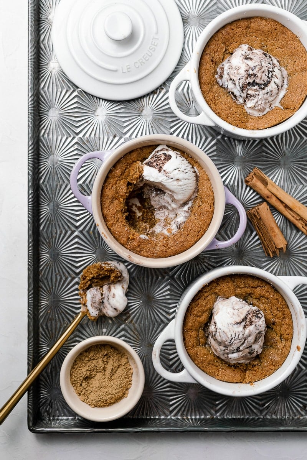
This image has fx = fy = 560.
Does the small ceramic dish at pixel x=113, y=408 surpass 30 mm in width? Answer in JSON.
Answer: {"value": true}
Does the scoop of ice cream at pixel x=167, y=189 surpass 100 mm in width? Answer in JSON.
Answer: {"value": false}
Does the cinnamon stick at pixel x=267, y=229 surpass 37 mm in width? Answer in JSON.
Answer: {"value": false}
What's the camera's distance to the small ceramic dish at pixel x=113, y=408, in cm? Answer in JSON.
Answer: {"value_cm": 45.2}
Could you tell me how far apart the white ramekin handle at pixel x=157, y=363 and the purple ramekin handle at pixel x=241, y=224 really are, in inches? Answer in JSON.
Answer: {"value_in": 4.9}
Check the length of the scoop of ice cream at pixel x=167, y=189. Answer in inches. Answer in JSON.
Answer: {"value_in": 2.6}
